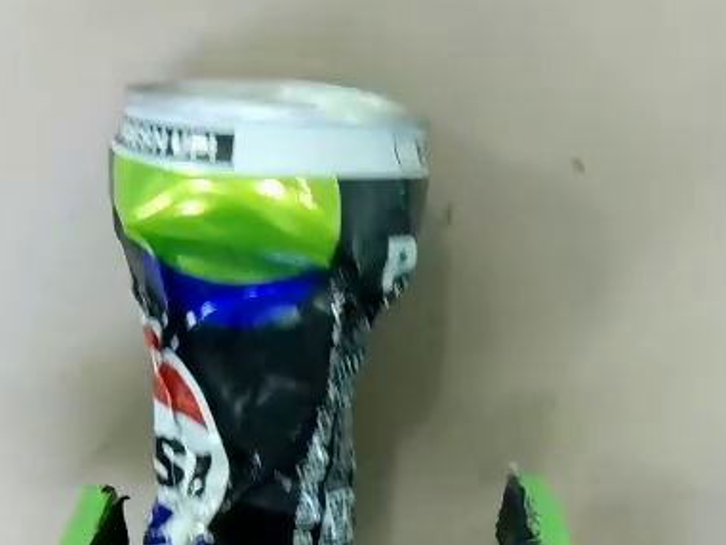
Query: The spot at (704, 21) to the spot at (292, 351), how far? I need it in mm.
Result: 128 mm
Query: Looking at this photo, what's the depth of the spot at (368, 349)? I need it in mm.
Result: 162 mm
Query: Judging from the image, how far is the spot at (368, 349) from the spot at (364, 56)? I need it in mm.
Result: 67 mm
